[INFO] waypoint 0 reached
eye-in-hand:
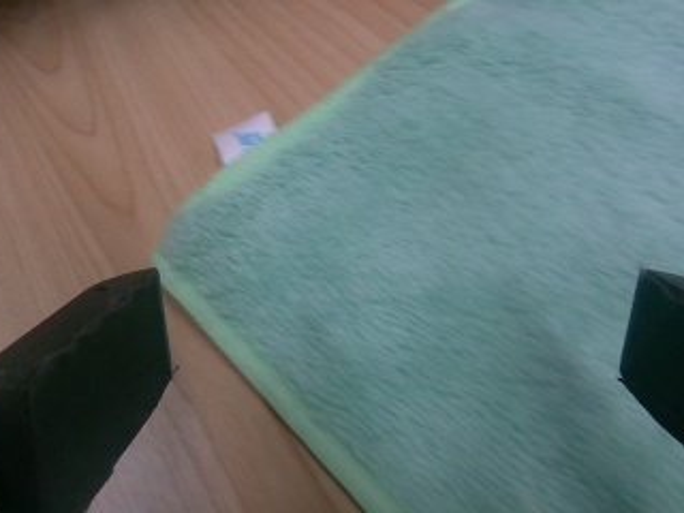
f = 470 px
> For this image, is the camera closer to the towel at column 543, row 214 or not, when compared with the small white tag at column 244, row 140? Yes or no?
yes
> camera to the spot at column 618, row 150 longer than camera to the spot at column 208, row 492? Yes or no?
yes
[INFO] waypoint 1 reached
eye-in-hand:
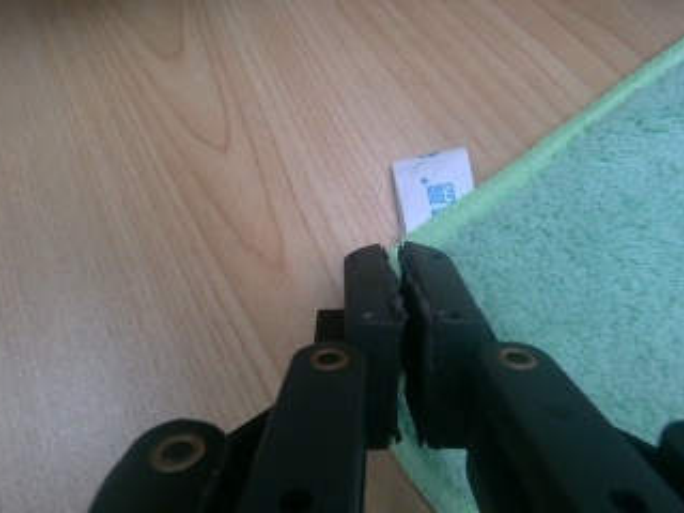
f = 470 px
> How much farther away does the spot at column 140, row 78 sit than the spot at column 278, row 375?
about 36 mm
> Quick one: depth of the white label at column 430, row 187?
about 127 mm
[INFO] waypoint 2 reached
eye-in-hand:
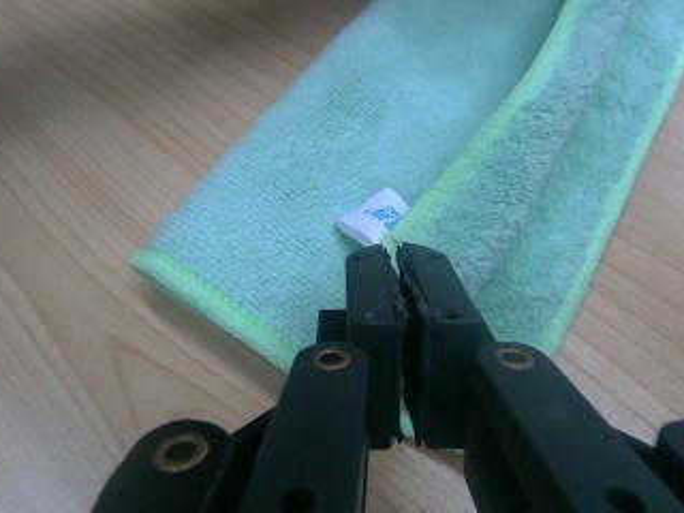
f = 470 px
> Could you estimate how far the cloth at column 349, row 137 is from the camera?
about 172 mm
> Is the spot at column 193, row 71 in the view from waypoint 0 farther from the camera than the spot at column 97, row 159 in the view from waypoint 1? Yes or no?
yes
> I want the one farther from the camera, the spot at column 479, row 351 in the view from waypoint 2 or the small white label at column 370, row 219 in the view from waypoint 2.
the small white label at column 370, row 219 in the view from waypoint 2
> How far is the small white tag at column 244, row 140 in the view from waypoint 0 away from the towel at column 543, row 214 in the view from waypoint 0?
about 98 mm
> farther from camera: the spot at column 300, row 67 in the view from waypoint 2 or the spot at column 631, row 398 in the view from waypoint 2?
the spot at column 300, row 67 in the view from waypoint 2
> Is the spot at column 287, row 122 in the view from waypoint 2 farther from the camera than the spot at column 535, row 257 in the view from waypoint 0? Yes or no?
yes
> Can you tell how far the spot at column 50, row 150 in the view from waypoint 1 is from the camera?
about 136 mm
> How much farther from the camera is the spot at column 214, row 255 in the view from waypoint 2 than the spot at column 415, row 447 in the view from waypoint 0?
38 mm
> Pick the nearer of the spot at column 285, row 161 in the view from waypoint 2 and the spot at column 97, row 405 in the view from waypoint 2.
the spot at column 97, row 405 in the view from waypoint 2
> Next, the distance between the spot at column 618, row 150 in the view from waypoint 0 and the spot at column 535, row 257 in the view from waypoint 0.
about 47 mm
